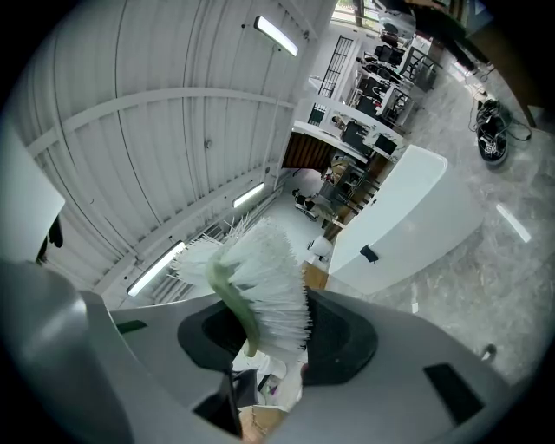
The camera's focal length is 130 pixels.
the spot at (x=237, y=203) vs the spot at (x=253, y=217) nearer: The spot at (x=237, y=203)
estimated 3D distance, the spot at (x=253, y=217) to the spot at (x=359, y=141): 3.4 metres
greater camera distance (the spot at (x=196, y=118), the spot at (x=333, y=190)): The spot at (x=333, y=190)
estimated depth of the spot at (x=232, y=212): 3.2 metres
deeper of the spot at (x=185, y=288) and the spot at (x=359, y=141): The spot at (x=359, y=141)
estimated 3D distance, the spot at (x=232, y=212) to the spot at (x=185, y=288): 2.0 metres
